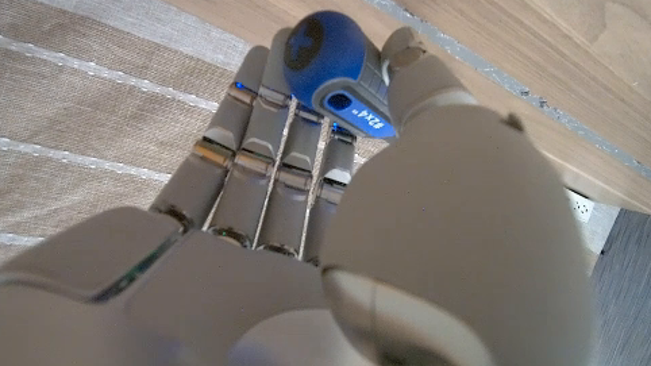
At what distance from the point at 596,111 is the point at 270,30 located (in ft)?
1.073

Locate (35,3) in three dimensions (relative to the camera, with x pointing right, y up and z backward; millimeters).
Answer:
(-335, 192, -332)

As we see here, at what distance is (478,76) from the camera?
28.0cm

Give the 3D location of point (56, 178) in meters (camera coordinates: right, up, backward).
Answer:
(-0.341, 0.005, -0.367)

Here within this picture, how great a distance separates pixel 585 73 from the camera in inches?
8.58

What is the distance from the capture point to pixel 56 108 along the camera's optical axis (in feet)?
1.168

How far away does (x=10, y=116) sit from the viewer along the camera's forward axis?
0.340m

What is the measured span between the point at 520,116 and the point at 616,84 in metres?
0.123

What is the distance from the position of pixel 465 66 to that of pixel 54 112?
1.529ft

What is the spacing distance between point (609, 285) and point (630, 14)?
75.67 inches

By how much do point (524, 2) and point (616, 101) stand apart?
5.48 inches

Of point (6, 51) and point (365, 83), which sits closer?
point (365, 83)

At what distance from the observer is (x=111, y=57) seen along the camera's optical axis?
14.47 inches

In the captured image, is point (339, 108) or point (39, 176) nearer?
point (339, 108)

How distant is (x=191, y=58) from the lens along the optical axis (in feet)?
1.319

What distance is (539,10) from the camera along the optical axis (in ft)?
0.563

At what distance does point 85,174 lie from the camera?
378 millimetres

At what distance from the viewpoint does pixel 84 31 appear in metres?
0.353

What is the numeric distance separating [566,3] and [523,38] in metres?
0.041

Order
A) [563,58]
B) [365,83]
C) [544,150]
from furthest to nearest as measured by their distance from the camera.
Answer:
[544,150] → [563,58] → [365,83]

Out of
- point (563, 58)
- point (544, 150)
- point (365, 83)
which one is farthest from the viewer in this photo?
point (544, 150)

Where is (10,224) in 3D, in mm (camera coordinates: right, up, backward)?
(-391, -48, -358)

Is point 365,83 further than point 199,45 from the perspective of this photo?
No
